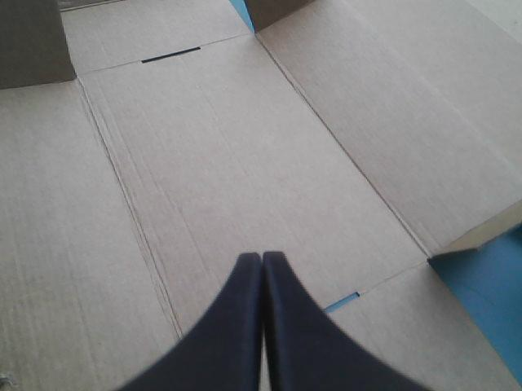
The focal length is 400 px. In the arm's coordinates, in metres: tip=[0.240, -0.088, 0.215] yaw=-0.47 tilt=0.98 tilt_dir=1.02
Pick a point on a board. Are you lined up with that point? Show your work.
Board: at (213, 155)
Where the gripper would land if it went straight down: (236, 369)
Gap right in the image ≈ -0.019 m
Gap up in the image ≈ 0.155 m
Image right, in the arm's axes = (cos(yaw), sin(yaw)) = (cos(-0.47), sin(-0.47)) = (0.892, -0.453)
Image up, in the arm's axes = (-sin(yaw), cos(yaw)) = (0.453, 0.892)
Move = gap right × image right + gap up × image up = -0.019 × (0.892, -0.453) + 0.155 × (0.453, 0.892) = (0.053, 0.147) m
Goal = tip + move = (0.240, -0.088) + (0.053, 0.147) = (0.293, 0.059) m
Distance to move = √(0.053² + 0.147²) = 0.156 m
Lined up (within 0.02 m)? 0.156 ≥ 0.02, so no
